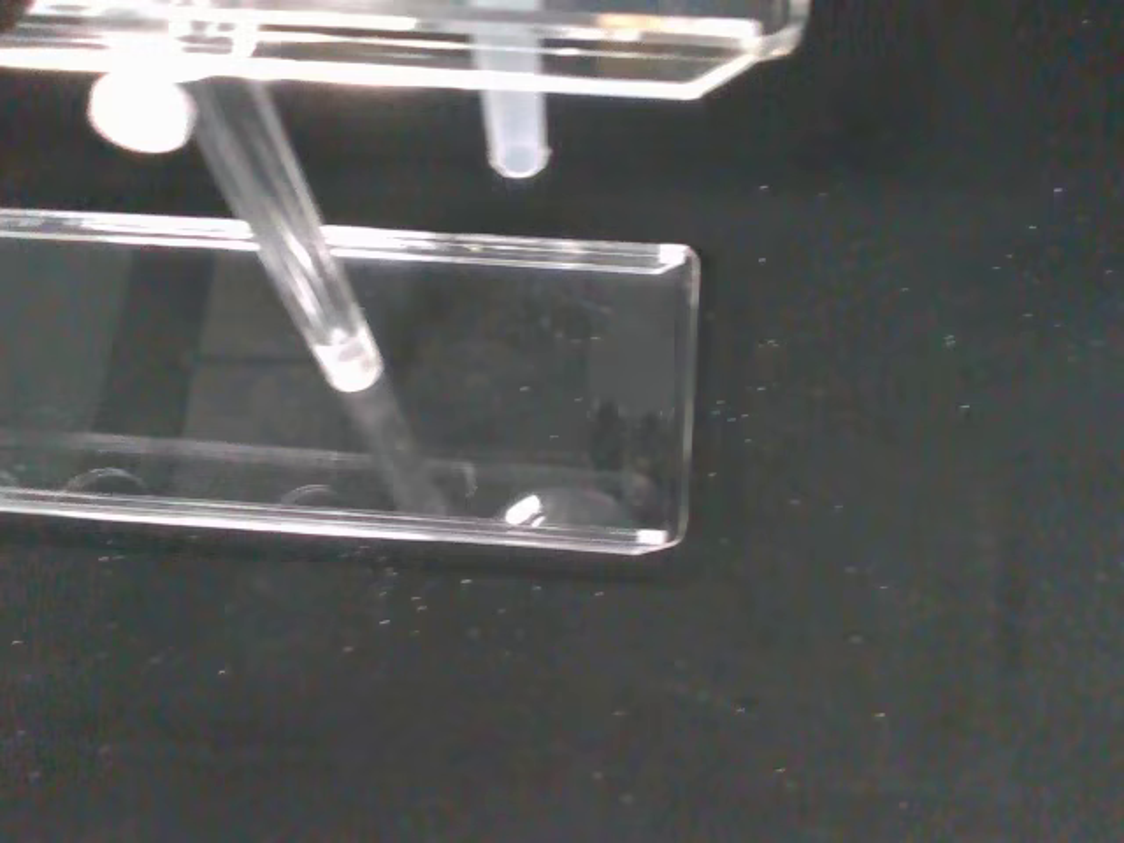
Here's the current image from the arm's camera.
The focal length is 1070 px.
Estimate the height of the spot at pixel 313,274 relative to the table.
6.3 centimeters.
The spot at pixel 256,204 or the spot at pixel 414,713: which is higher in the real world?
The spot at pixel 256,204.
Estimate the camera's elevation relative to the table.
28.8 centimeters.
